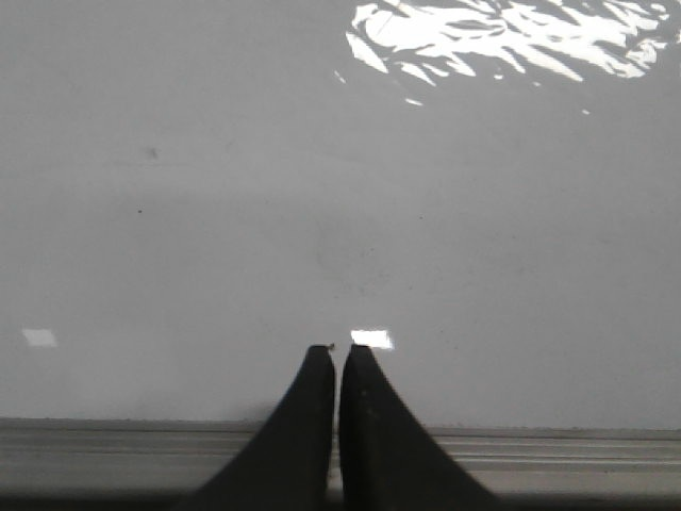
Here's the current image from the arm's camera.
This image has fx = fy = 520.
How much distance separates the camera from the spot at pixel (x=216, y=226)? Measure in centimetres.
~17.0 centimetres
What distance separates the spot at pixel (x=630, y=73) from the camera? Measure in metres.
~0.173 metres
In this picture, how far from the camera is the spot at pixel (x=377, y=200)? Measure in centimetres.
~17.0 centimetres
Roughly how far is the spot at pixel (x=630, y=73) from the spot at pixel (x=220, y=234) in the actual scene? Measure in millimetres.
~143 millimetres
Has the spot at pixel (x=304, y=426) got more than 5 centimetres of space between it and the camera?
yes
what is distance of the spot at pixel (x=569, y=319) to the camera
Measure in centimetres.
~16.6 centimetres
